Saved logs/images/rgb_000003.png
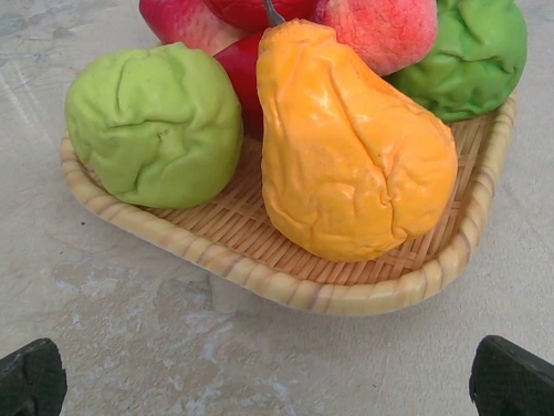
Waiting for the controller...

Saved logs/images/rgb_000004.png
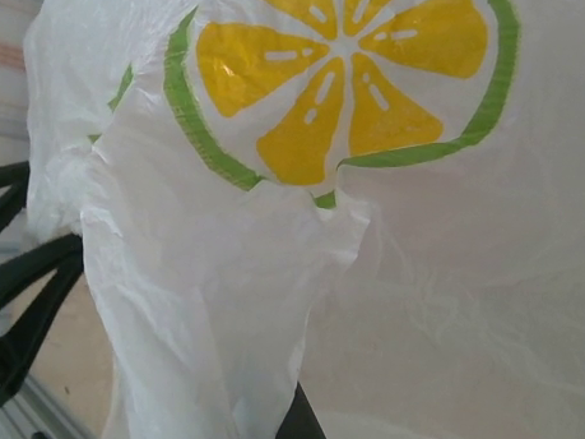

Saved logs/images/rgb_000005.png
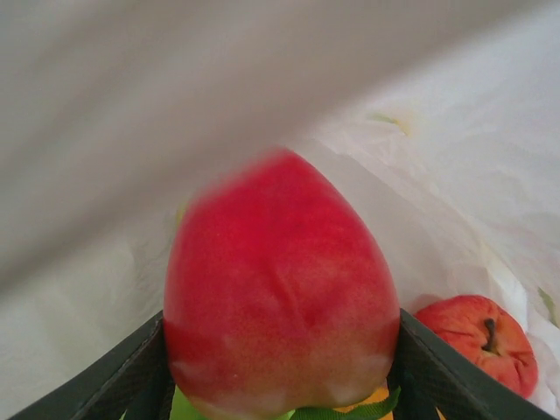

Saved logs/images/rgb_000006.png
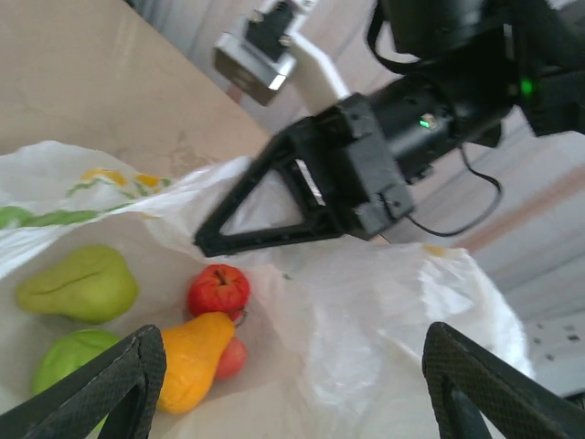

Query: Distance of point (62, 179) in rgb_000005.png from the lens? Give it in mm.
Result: approximately 170 millimeters
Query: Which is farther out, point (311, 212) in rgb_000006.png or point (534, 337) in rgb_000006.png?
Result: point (534, 337) in rgb_000006.png
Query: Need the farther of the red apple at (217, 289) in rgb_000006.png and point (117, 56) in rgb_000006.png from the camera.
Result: point (117, 56) in rgb_000006.png
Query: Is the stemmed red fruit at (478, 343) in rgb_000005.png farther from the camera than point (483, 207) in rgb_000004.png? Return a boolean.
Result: false
